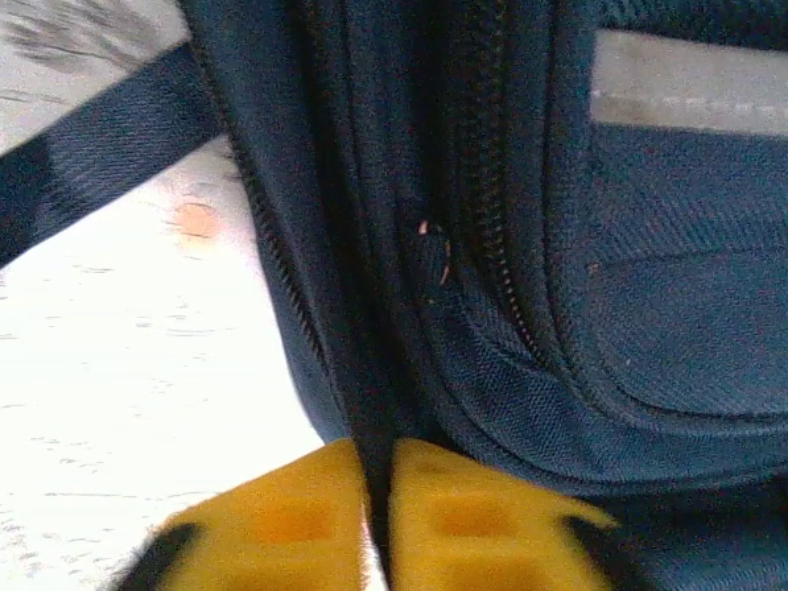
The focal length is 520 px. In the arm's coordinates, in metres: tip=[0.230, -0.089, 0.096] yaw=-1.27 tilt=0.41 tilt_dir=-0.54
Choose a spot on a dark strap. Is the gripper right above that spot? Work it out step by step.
Dark strap: at (62, 195)
Going straight down, the gripper lands at: (300, 336)
Offset right in the picture ≈ -0.066 m
Offset up in the picture ≈ 0.049 m
Picture right, in the arm's axes = (cos(yaw), sin(yaw)) = (cos(-1.27), sin(-1.27)) = (0.296, -0.955)
Picture up, in the arm's axes = (-sin(yaw), cos(yaw)) = (0.955, 0.296)
Move = offset right × picture right + offset up × picture up = -0.066 × (0.296, -0.955) + 0.049 × (0.955, 0.296) = (0.027, 0.078) m
New position = tip + move = (0.230, -0.089) + (0.027, 0.078) = (0.257, -0.011) m
Distance to move = √(0.027² + 0.078²) = 0.083 m
Lined up (within 0.02 m)? 0.083 ≥ 0.02, so no
